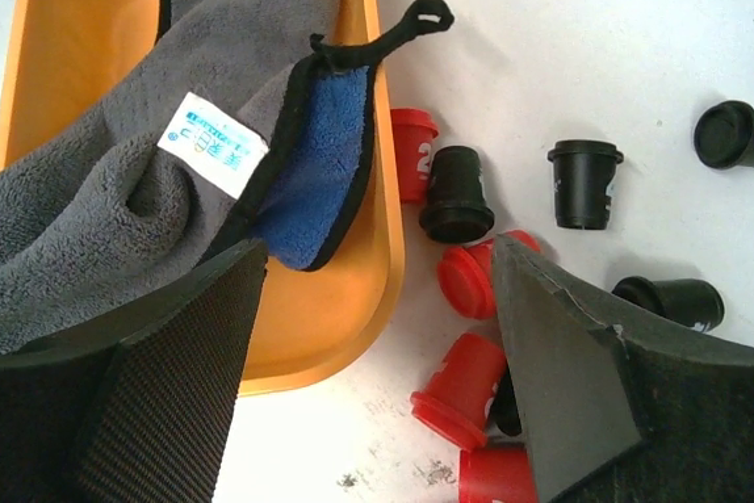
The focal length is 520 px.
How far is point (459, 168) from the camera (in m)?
0.252
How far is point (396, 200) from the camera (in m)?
0.206
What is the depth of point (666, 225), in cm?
27.1
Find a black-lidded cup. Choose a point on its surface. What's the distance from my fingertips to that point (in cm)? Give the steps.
Where the fingertips would meet: at (358, 253), depth ~ 14.9 cm
Black-lidded cup: at (582, 162), depth ~ 25.1 cm
Forward = object depth - fingertip depth = 25.1 - 14.9 = 10.2 cm
Right of the fingertips ~ 10.5 cm
Down from the fingertips ~ -3.2 cm
Distance = sqrt(forward**2 + right**2 + down**2) = sqrt(10.2**2 + 10.5**2 + (-3.2)**2) = 15.0 cm
